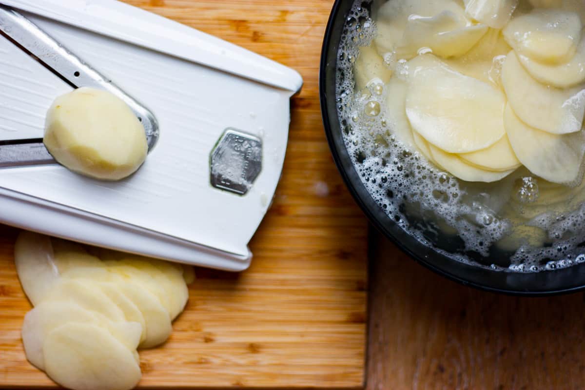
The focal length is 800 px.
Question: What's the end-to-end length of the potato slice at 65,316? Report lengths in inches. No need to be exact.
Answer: 3 inches.

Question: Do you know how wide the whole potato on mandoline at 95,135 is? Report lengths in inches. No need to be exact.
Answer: 2 inches.

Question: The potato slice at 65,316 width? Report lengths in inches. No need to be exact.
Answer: 2 inches.

